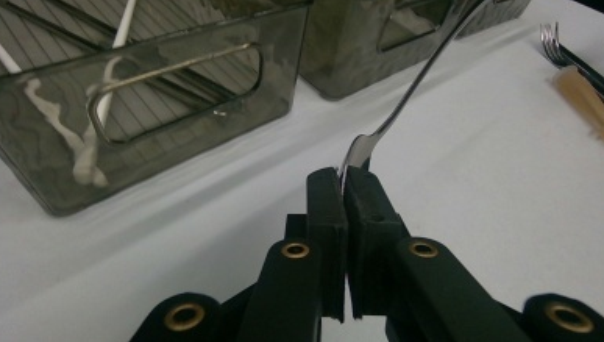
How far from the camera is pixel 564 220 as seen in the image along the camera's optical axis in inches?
8.37

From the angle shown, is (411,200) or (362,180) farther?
(411,200)

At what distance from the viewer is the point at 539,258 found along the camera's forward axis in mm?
192

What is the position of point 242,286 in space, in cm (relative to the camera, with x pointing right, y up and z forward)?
(-2.7, -5.4, 15.7)

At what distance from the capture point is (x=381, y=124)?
0.24m

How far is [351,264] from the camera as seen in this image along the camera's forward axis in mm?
82

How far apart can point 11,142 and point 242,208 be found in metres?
0.10

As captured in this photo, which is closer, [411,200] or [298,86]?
[411,200]

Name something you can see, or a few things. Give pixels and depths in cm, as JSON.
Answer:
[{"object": "slim metal utensil", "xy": [412, 83], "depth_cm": 27.8}]

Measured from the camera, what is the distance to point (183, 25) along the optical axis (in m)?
0.28

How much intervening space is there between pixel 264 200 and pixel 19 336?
11.6 cm

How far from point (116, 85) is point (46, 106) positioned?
0.081ft

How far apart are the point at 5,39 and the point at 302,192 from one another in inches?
9.26

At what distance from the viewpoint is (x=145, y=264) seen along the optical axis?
0.16 metres

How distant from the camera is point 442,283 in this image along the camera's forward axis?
0.198 feet

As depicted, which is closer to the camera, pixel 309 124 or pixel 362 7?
pixel 362 7

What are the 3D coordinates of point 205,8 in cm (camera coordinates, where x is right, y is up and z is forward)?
(-7.6, 12.8, 26.8)

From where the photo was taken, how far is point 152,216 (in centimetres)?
17.2
